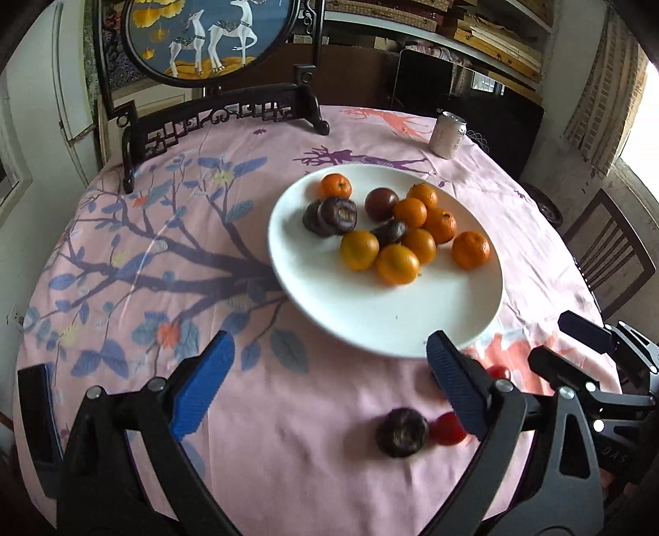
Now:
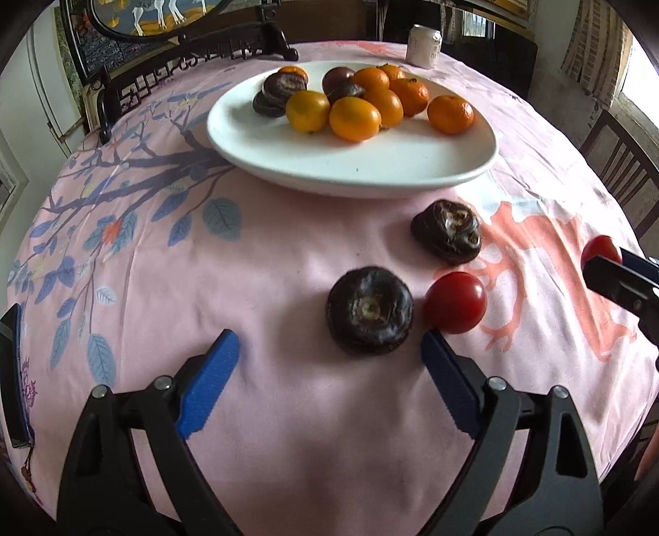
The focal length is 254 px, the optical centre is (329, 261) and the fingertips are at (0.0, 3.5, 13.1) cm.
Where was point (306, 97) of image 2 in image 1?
[360, 238]
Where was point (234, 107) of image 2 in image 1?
[286, 219]
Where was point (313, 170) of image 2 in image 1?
[364, 319]
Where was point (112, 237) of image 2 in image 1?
[171, 342]
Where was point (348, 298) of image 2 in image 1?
[393, 429]
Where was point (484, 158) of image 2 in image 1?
[494, 308]
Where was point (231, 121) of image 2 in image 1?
[286, 240]
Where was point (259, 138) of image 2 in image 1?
[314, 267]
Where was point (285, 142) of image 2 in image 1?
[336, 276]
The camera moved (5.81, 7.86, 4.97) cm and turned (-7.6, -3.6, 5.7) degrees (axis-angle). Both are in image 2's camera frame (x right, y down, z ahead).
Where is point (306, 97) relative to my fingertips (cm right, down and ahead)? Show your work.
In image 1: (360, 238)
Lens distortion: too large to triangulate
Depth: about 17.1 cm
Right of the camera: about -1.8 cm
Down from the camera: about -13.1 cm
From the fingertips = (right, down, depth) - fingertips = (-1.8, -13.1, 17.1) - (0.0, 3.5, 13.1) = (-1.8, -16.6, 4.0) cm
Between the fingers? no
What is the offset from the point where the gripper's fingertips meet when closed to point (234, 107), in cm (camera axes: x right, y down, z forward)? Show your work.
In image 1: (286, 219)
Lens distortion: too large to triangulate
Depth: about 20.1 cm
Right of the camera: about -9.2 cm
Down from the camera: about -15.0 cm
From the fingertips = (right, down, depth) - fingertips = (-9.2, -15.0, 20.1) - (0.0, 3.5, 13.1) = (-9.2, -18.5, 7.0) cm
Between the fingers? no
